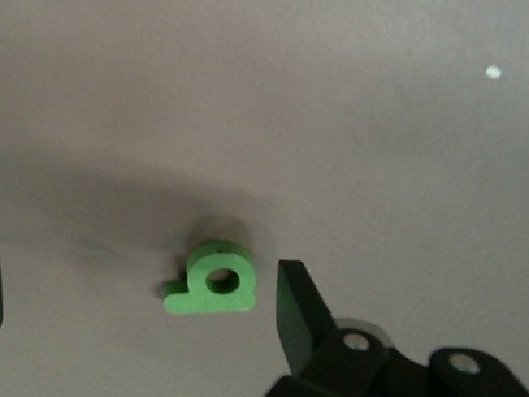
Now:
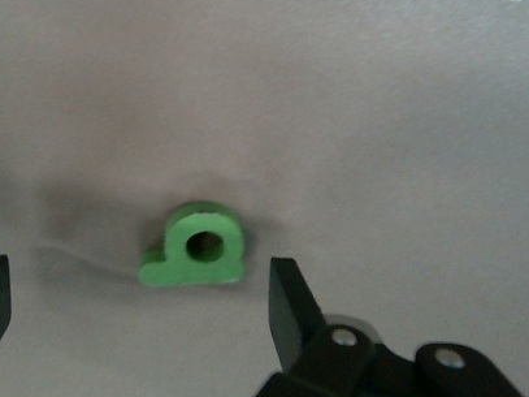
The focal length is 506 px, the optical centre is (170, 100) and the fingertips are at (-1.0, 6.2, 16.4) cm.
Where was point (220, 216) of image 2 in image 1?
[235, 255]
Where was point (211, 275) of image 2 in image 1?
[227, 304]
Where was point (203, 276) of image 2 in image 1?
[220, 305]
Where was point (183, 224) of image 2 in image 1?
[203, 262]
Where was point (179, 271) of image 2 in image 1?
[199, 300]
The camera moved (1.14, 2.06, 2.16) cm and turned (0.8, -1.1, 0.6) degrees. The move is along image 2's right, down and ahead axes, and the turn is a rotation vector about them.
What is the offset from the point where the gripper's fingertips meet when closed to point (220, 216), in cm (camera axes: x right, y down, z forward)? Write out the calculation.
Same point in image 1: (235, 255)
Lens distortion: small
With the camera's turn undone = (235, 255) rotated by (-0.8, 1.1, -0.6) degrees = (247, 262)
Disparity in y = 262 − 216 = 46 px
Pixels from centre = 262 − 100 = 162 px
Depth = (focal length × move down − pixels from centre × move ahead) / disparity = (506 × 2.06 − 162 × 2.16) / 46 = (1042.36 − 349.92) / 46 = 692.44 / 46 = 15.1 cm
Right of the camera = (x − centre x) × depth / focal length = (220 − 170) × 15.1 / 506 = 1.5 cm
Down from the camera = (y − centre y) × depth / focal length = (216 − 100) × 15.1 / 506 = 3.5 cm
From the fingertips = (right, down, depth) − fingertips = (1.5, 3.5, 15.1) − (-1.0, 6.2, 16.4) = (2.5, -2.7, -1.3) cm
Would the fingertips close on that exact spot? no
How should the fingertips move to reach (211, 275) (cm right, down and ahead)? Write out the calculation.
Same point in image 1: (227, 304)
Lens distortion: small
With the camera's turn undone = (227, 304) rotated by (-0.8, 1.1, -0.6) degrees = (239, 312)
Disparity in y = 312 − 275 = 37 px
Pixels from centre = 312 − 100 = 212 px
Depth = (focal length × move down − pixels from centre × move ahead) / disparity = (506 × 2.06 − 212 × 2.16) / 37 = (1042.36 − 457.92) / 37 = 584.44 / 37 = 15.8 cm
Right of the camera = (x − centre x) × depth / focal length = (211 − 170) × 15.8 / 506 = 1.3 cm
Down from the camera = (y − centre y) × depth / focal length = (275 − 100) × 15.8 / 506 = 5.5 cm
From the fingertips = (right, down, depth) − fingertips = (1.3, 5.5, 15.8) − (-1.0, 6.2, 16.4) = (2.3, -0.7, -0.6) cm
Would the fingertips close on that exact spot? maybe
